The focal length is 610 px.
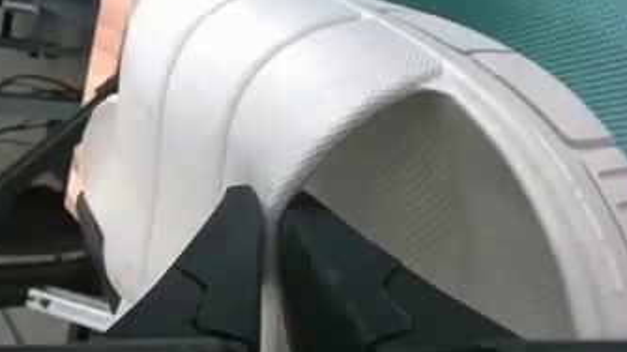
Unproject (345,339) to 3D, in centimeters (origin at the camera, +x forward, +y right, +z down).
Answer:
(7.0, 0.3, 1.8)

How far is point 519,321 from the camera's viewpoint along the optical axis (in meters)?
0.11

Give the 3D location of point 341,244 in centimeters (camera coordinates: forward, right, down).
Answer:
(8.4, 0.3, 0.9)

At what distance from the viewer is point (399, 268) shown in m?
0.08

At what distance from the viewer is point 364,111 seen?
102 mm

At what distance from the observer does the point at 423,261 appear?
0.421 ft

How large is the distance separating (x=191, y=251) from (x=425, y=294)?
0.03m

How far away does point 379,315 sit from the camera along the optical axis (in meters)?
0.07

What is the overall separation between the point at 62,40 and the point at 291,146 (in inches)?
110.24

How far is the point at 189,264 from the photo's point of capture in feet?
0.25

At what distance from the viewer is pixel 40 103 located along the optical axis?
154.0 cm

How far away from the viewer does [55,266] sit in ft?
1.96

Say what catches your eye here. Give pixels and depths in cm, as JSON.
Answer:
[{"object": "wide strap", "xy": [246, 180], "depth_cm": 11.3}]
